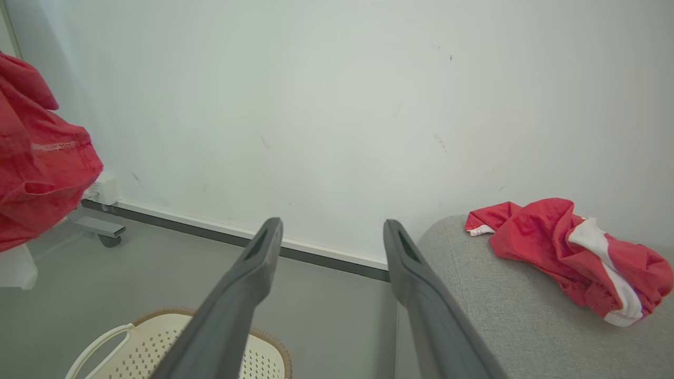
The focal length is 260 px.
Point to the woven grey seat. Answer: (500,326)
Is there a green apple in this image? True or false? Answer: false
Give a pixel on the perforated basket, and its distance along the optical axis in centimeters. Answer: (142,349), 43.8 centimetres
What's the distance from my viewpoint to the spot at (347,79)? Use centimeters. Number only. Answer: 54.8
